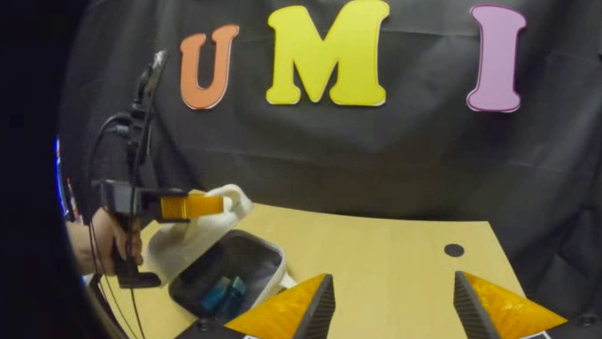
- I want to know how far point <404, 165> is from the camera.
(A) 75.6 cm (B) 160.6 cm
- A
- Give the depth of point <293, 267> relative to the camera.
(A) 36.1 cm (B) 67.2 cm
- B
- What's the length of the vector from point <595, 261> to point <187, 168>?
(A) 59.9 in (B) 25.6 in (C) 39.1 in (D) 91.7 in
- A
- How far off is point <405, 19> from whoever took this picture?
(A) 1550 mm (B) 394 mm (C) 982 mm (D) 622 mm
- D
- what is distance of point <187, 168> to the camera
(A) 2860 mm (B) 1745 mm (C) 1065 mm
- C
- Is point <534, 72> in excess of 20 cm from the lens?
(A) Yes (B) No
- A
